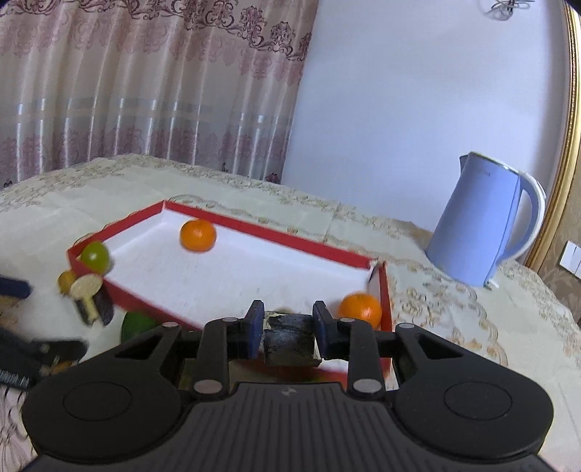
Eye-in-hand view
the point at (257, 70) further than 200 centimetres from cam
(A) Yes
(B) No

(B) No

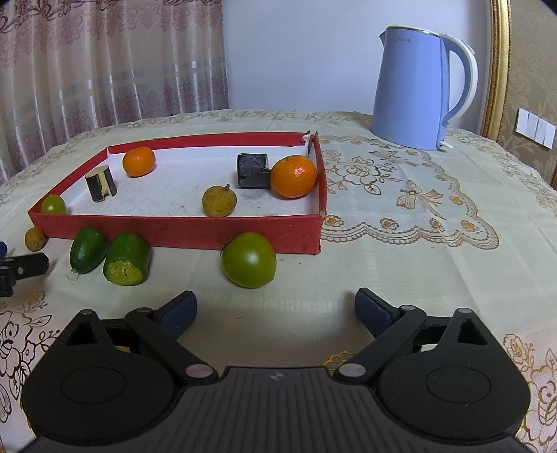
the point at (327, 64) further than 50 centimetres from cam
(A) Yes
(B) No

(A) Yes

